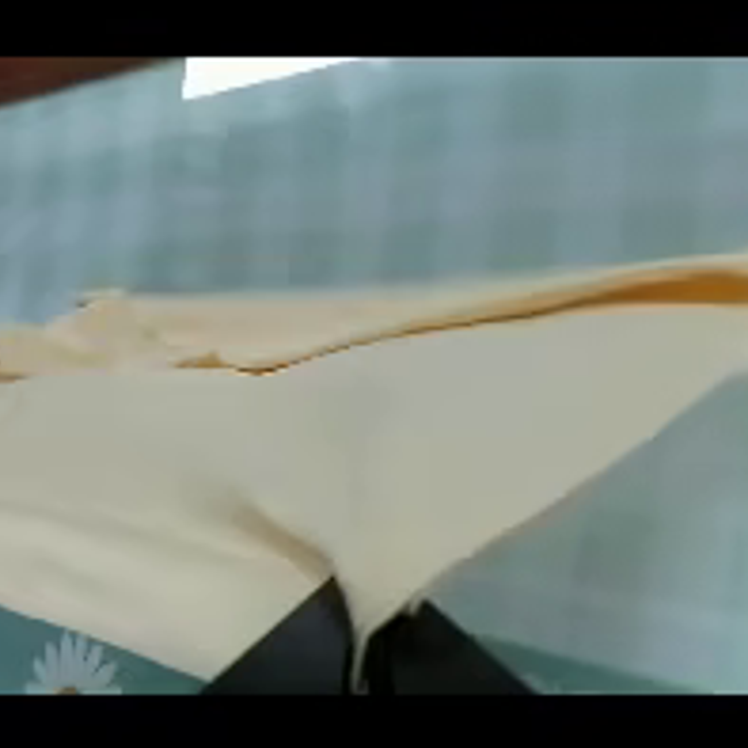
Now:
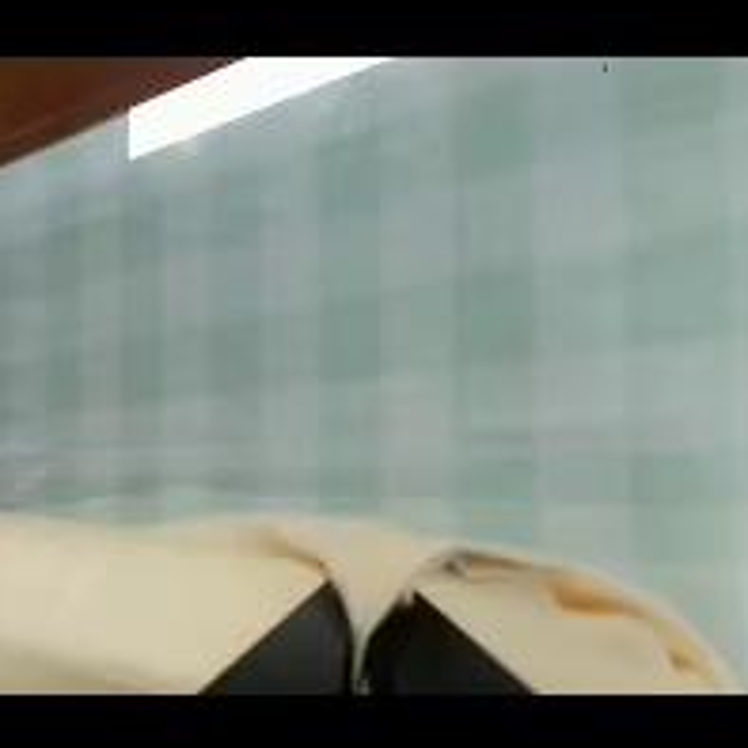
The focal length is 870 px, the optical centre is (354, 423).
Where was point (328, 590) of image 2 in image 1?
on the gripper
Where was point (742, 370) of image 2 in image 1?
out of view
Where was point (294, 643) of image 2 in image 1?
on the gripper
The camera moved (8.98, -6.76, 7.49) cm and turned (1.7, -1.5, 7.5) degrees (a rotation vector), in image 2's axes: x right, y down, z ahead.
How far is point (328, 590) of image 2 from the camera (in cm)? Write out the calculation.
In image 1: it moves with the camera, so can't triangulate
Depth by eye: about 18.0 cm
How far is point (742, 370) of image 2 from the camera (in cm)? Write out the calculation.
In image 1: out of view, so can't triangulate
Depth by eye: about 32.4 cm
